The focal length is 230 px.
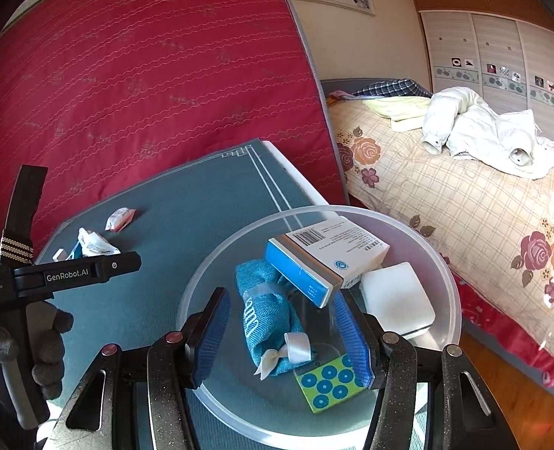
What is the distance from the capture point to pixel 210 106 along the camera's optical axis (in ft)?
2.155

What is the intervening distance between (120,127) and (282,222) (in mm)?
702

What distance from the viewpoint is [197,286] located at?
19.7 cm

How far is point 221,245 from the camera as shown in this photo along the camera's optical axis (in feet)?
0.771

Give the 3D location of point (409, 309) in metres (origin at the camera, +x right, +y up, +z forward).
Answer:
(0.096, -0.061, 0.140)

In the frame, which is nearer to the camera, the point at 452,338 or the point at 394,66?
the point at 452,338

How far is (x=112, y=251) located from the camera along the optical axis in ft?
1.051

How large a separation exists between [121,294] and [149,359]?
260 millimetres

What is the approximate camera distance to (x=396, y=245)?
204mm

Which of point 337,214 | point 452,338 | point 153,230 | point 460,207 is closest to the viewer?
point 452,338

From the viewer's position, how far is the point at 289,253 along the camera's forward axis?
168 mm

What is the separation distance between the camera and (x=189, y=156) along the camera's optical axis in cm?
68.0

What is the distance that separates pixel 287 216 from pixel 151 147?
0.618 metres

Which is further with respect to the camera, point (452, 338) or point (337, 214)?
point (337, 214)

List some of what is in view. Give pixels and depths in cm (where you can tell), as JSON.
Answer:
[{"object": "teal pouch", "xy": [269, 315], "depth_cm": 14.5}, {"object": "bed", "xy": [467, 202], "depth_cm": 58.3}, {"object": "green dotted card", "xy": [328, 382], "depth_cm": 12.2}, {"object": "white jacket", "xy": [478, 127]}]

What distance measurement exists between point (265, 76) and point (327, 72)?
131.7 centimetres

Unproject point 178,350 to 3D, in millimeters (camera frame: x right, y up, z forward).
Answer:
(-36, -45, 69)

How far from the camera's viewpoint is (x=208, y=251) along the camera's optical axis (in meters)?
0.289
